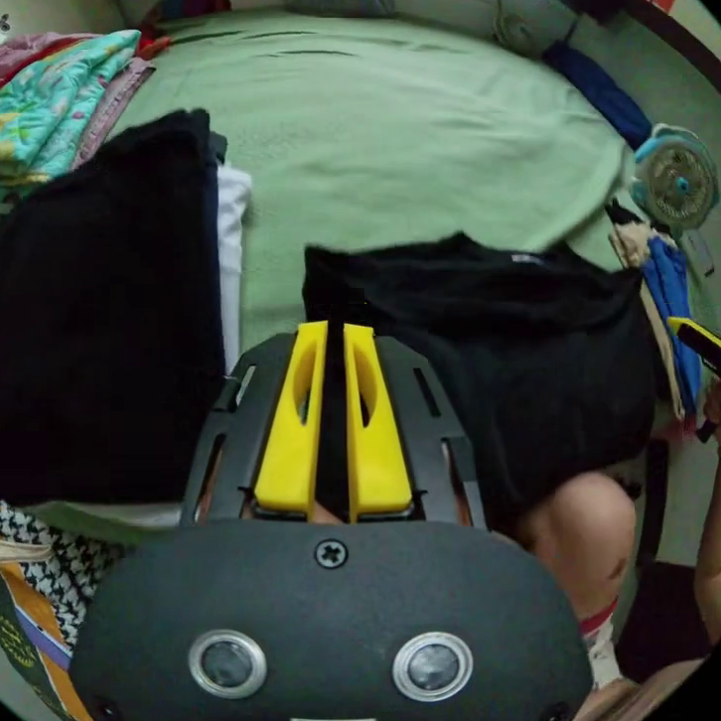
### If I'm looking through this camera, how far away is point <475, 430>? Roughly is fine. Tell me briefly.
Around 11 inches.

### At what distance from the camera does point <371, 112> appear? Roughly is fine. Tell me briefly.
I'd say 14 inches.

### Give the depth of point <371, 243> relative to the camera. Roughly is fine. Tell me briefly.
Around 12 inches.

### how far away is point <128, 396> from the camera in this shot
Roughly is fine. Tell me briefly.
Estimated at 7 inches.

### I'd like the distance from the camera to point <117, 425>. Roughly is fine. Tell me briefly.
The camera is 6 inches from point <117, 425>.

